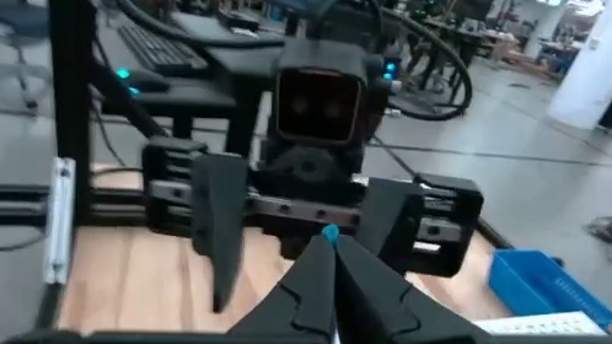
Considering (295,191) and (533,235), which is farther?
(533,235)

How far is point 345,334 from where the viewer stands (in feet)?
0.28

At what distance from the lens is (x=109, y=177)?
642 mm

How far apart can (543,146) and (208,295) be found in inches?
198.85

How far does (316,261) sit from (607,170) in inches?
211.92

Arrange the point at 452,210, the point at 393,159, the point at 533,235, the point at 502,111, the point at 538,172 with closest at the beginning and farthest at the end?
1. the point at 452,210
2. the point at 533,235
3. the point at 393,159
4. the point at 538,172
5. the point at 502,111

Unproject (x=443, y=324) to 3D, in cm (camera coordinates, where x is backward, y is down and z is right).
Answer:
(-6.1, 2.3, 2.1)

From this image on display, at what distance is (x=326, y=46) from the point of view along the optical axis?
0.723ft

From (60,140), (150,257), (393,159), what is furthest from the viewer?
(393,159)

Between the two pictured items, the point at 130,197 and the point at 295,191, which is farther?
the point at 130,197

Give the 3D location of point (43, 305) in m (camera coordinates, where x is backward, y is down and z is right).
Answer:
(-0.423, 0.146, -0.288)

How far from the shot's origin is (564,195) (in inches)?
138.72

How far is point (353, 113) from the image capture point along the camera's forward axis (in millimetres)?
217

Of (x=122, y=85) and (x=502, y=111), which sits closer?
(x=122, y=85)

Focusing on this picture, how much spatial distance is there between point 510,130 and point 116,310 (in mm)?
5321

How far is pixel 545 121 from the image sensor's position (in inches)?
214.28

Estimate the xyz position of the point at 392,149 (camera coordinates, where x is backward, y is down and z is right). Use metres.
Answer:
(-3.553, -0.197, 0.757)

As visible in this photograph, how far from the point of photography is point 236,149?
1.06 metres

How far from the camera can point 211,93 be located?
0.96m

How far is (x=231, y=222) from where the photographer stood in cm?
17.9

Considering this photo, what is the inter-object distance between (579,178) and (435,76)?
2.17 metres

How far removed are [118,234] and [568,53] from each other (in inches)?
237.78

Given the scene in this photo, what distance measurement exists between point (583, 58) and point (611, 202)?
213.9 cm
